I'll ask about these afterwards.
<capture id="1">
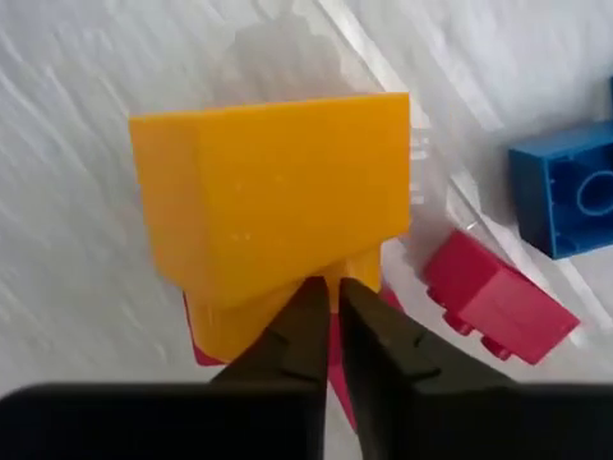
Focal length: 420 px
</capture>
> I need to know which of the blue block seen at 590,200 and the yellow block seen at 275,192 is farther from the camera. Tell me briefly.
That would be the blue block.
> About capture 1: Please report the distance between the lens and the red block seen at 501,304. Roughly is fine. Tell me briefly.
122 mm, roughly.
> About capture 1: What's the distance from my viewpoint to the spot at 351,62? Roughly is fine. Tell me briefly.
129 mm or so.
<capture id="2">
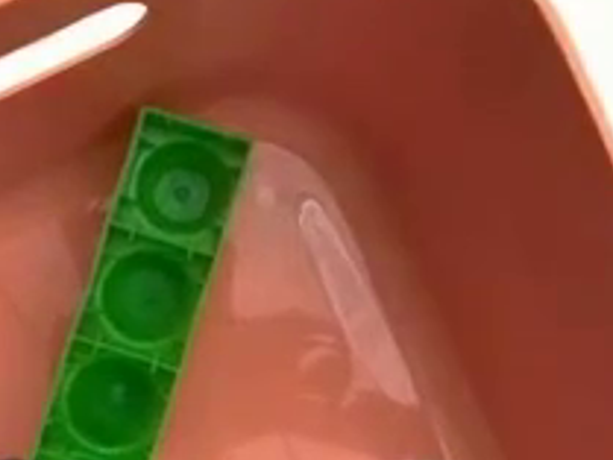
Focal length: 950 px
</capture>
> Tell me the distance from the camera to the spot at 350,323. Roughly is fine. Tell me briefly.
Somewhere near 294 mm.
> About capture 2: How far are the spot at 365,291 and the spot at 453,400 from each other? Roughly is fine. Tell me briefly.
Best guess: 42 mm.
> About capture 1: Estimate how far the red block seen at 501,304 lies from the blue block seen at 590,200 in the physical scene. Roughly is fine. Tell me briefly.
Best guess: 41 mm.
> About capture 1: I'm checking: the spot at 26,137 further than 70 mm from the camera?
yep
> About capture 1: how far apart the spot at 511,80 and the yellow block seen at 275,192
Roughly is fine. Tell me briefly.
Around 92 mm, point to point.
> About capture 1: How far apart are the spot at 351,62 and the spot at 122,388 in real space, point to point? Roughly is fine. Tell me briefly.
~119 mm
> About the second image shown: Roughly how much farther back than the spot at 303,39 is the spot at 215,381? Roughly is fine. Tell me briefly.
Estimated 38 mm.
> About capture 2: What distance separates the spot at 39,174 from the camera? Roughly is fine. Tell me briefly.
The spot at 39,174 sits about 278 mm away.
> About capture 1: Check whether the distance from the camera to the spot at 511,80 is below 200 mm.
yep
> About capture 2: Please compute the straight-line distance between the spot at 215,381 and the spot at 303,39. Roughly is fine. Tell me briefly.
Just about 104 mm.
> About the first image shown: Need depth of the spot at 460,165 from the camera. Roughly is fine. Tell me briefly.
Estimated at 140 mm.
